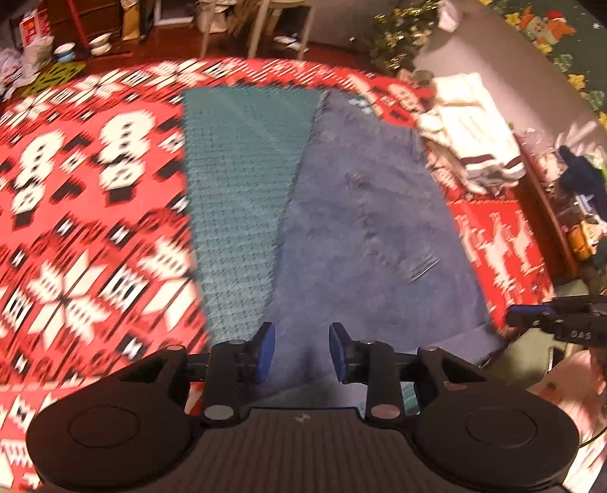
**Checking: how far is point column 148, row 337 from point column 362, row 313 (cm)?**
about 19 centimetres

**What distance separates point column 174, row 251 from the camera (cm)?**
about 24 centimetres

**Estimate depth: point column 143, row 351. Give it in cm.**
about 20 centimetres

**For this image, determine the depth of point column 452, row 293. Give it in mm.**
about 303 millimetres

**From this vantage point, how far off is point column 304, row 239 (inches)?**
about 10 inches

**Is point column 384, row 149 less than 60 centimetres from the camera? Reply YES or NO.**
YES

